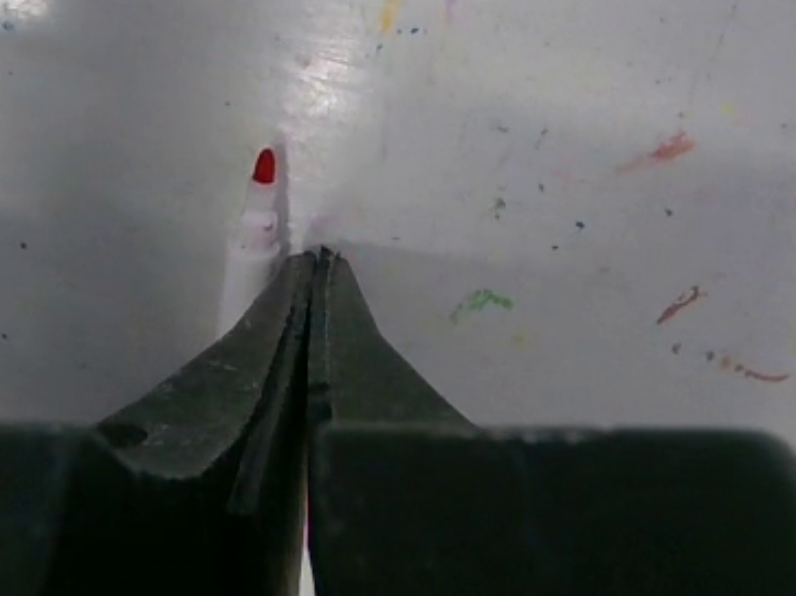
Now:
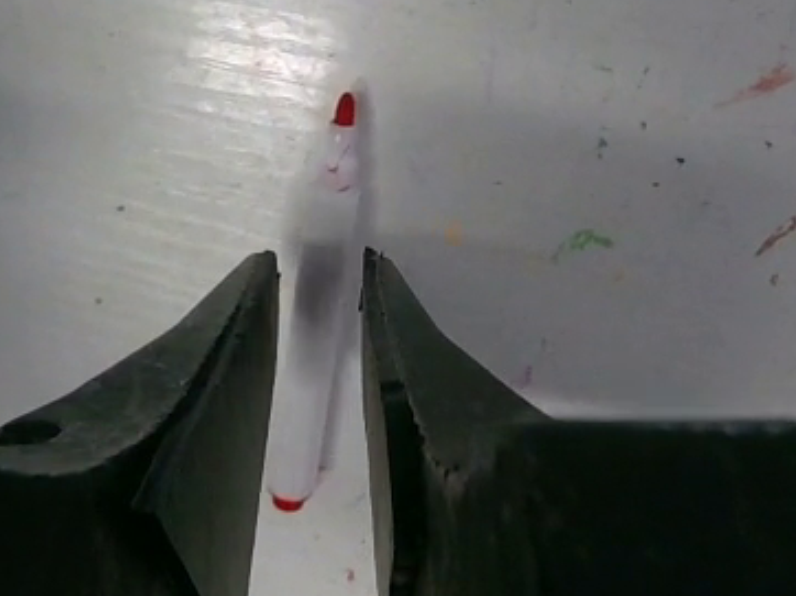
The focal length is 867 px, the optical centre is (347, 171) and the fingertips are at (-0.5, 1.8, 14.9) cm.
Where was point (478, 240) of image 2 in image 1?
[379, 296]
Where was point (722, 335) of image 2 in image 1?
[624, 402]
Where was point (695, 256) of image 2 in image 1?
[596, 321]
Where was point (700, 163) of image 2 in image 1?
[599, 228]
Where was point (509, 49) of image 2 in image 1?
[404, 105]
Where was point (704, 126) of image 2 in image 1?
[603, 191]
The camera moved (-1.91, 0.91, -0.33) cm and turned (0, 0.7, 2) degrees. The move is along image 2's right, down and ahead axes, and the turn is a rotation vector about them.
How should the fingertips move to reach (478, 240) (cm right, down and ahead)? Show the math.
Same point in image 1: (379, 296)
Lens distortion: small
With the camera's turn undone = (379, 296) rotated by (0, -0.7, -2) degrees = (373, 295)
Shift in x = 373 - 478 = -105 px
Pixels from centre = 373 - 347 = 26 px
Depth = (focal length · move right - pixels from centre · move ahead) / shift = (867 · (-1.91) - 26 · (-0.33)) / (-105) = (-1655.97 - (-8.58)) / (-105) = -1647.39 / (-105) = 15.7 cm
Right of the camera = (x - centre x) · depth / focal length = (478 - 347) · 15.7 / 867 = 2.4 cm
Down from the camera = (y - centre y) · depth / focal length = (240 - 171) · 15.7 / 867 = 1.2 cm
Offset = (right, down, depth) - fingertips = (2.4, 1.2, 15.7) - (-0.5, 1.8, 14.9) = (2.9, -0.6, 0.8) cm
Between the fingers? maybe
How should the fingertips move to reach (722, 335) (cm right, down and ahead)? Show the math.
Same point in image 1: (624, 402)
Lens distortion: small
With the camera's turn undone = (624, 402) rotated by (0, -0.7, -2) degrees = (620, 392)
Shift in x = 620 - 722 = -102 px
Pixels from centre = 620 - 347 = 273 px
Depth = (focal length · move right - pixels from centre · move ahead) / shift = (867 · (-1.91) - 273 · (-0.33)) / (-102) = (-1655.97 - (-90.09)) / (-102) = -1565.88 / (-102) = 15.4 cm
Right of the camera = (x - centre x) · depth / focal length = (722 - 347) · 15.4 / 867 = 6.7 cm
Down from the camera = (y - centre y) · depth / focal length = (335 - 171) · 15.4 / 867 = 2.9 cm
Offset = (right, down, depth) - fingertips = (6.7, 2.9, 15.4) - (-0.5, 1.8, 14.9) = (7.2, 1.1, 0.5) cm
Between the fingers? no
